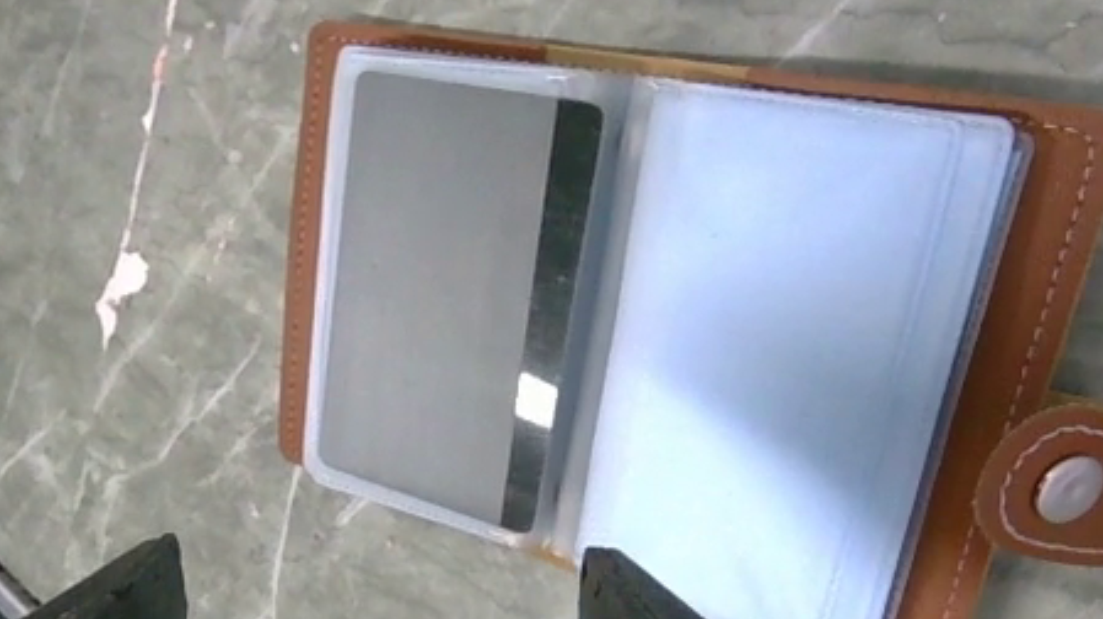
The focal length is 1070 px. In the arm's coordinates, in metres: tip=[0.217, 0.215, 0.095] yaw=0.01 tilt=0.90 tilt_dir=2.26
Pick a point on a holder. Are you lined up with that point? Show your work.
Holder: at (1067, 217)
Going straight down, the gripper lands at: (612, 471)
Offset right in the picture: about 0.069 m
Offset up in the picture: about 0.048 m
Picture right, in the arm's axes = (cos(yaw), sin(yaw)) = (cos(0.01), sin(0.01)) = (1.000, 0.010)
Picture up, in the arm's axes = (-sin(yaw), cos(yaw)) = (-0.010, 1.000)
Move = offset right * picture right + offset up * picture up = 0.069 * (1.000, 0.010) + 0.048 * (-0.010, 1.000) = (0.069, 0.049) m
New position = tip + move = (0.217, 0.215) + (0.069, 0.049) = (0.286, 0.264) m
Distance to move = sqrt(0.069^2 + 0.049^2) = 0.085 m
Lined up (within 0.02 m)? 0.085 >= 0.02, so no
